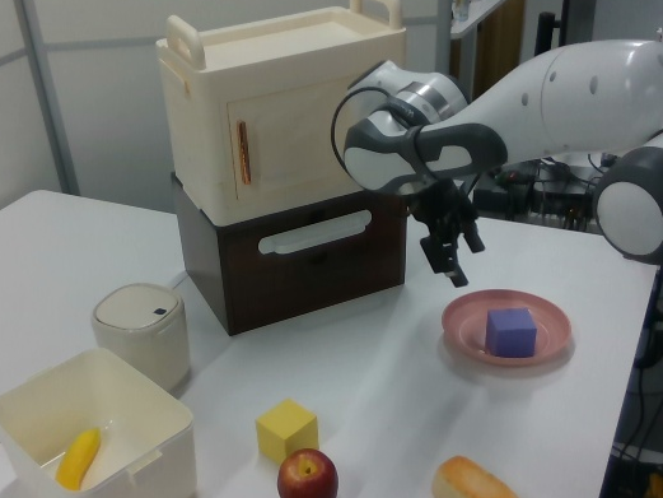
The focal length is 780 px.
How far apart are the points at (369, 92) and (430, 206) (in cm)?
19.1
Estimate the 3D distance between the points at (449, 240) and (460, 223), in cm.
4.4
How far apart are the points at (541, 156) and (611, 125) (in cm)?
10.6
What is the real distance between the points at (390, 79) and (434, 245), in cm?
24.5
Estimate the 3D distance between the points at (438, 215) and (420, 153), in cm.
25.1
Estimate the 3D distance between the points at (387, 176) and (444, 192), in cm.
18.8
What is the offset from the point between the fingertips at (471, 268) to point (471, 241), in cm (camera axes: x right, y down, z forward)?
0.6, -4.3, 2.3
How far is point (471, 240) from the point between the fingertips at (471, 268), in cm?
5.0
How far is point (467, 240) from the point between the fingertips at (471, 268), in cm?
5.1
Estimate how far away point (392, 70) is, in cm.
104.0
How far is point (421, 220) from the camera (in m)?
1.14
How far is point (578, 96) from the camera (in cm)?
72.7
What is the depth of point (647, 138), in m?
0.71
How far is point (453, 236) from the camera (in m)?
1.14
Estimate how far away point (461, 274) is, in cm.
115.2
